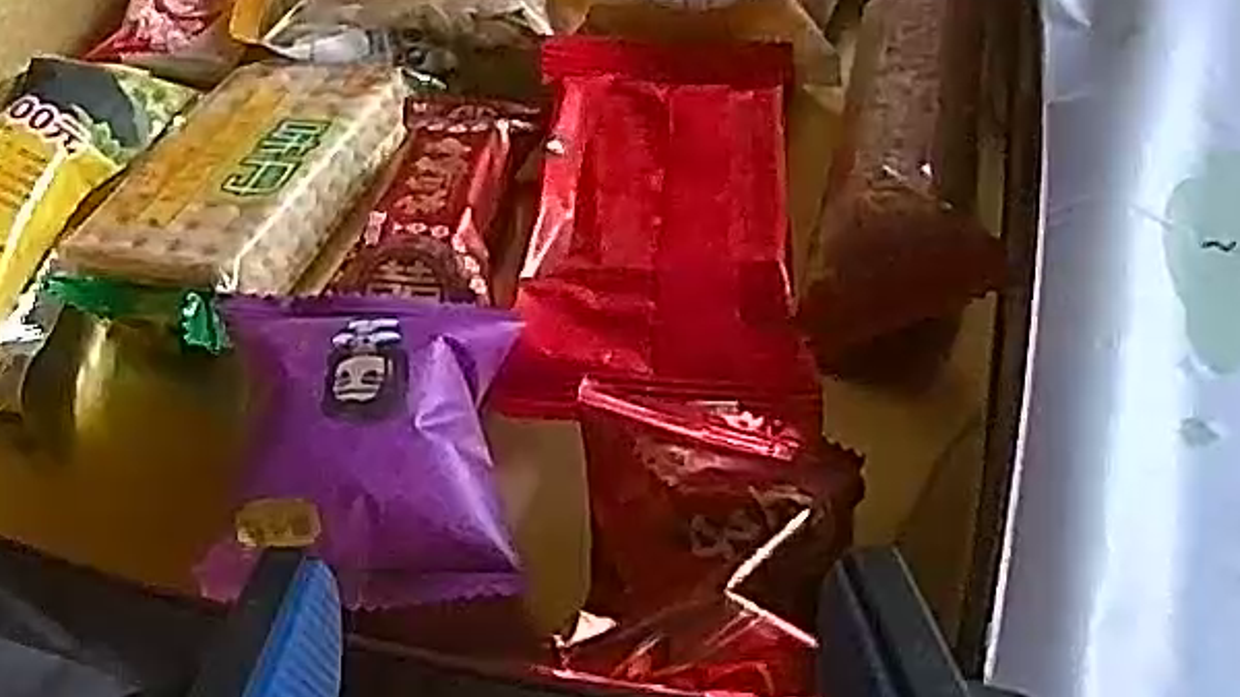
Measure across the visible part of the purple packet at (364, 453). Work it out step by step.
Real size ≈ 4.2 cm
Edge pixels: (241, 457), (489, 449)
Size in pixels = √((489 − 241)² + (457 − 449)²) = 248 px
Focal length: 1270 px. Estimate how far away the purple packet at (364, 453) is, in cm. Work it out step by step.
Depth = focal length × real size ÷ size in pixels = 1270 × 4.2 ÷ 248 = 21.5 cm
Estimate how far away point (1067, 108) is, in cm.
30.3
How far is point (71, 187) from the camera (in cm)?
28.7
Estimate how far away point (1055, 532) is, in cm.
21.3
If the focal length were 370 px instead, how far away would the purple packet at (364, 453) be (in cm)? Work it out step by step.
Depth = focal length × real size ÷ size in pixels = 370 × 4.2 ÷ 248 = 6.3 cm
